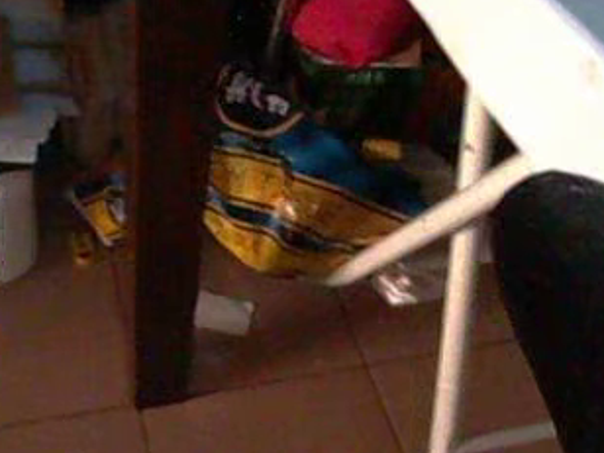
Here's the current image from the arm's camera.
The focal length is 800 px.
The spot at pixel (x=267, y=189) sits 94.4 centimetres from the camera.
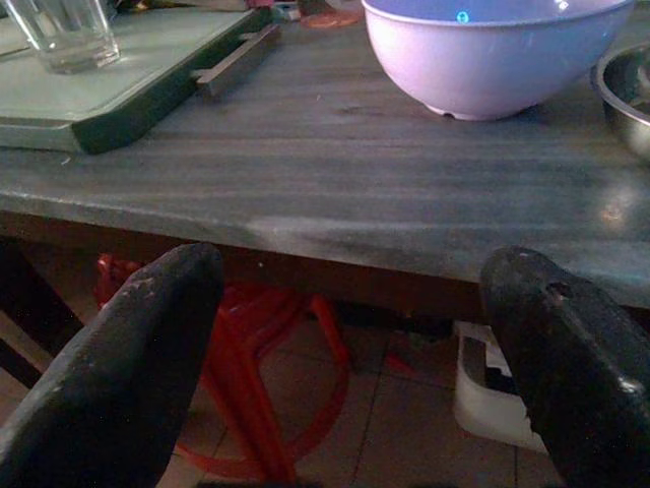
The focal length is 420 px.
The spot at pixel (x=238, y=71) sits 34.0 centimetres from the camera.
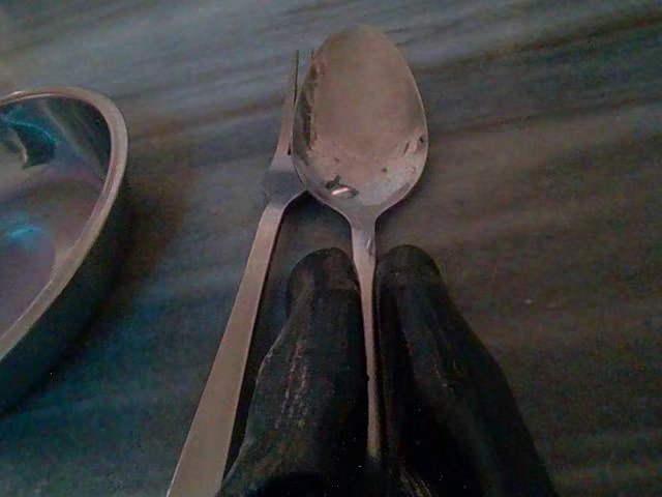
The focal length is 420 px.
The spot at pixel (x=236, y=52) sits 21.4 centimetres from the camera.
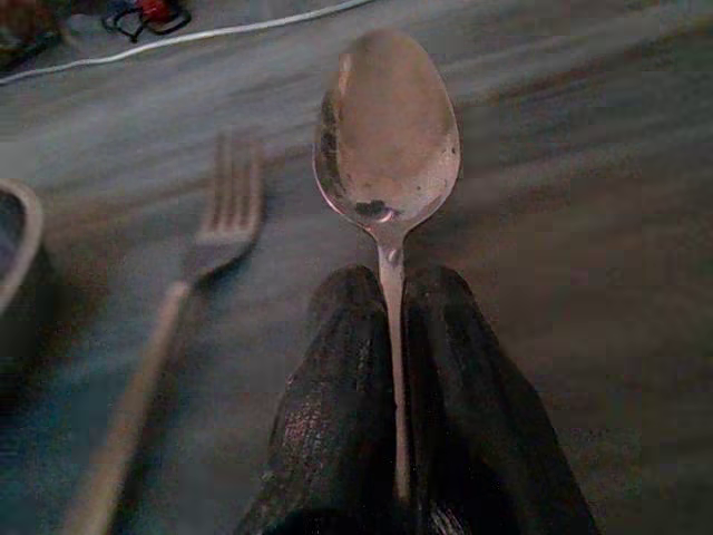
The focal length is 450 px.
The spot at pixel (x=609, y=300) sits 10.7 centimetres from the camera.
